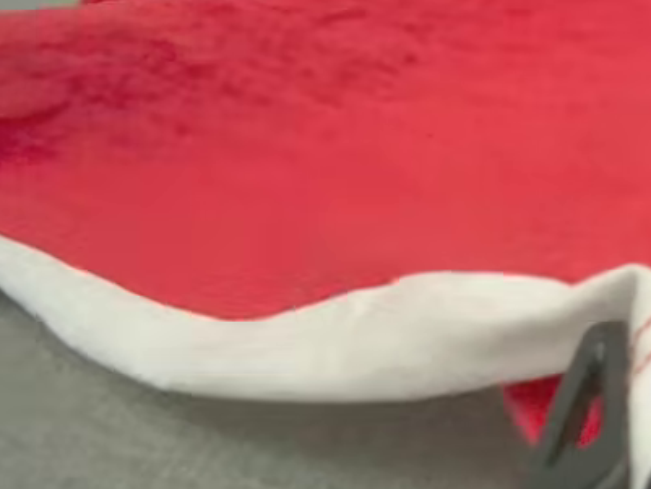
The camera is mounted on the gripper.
Point (309,484) sits 17.1 cm from the camera.
Along the camera's viewing axis, point (525,122) is 19.3 cm out.
Measured from the camera, the closer of point (293,442) and point (96,405) is point (293,442).
Point (531,25) appears at a camera distance of 20.6 cm.
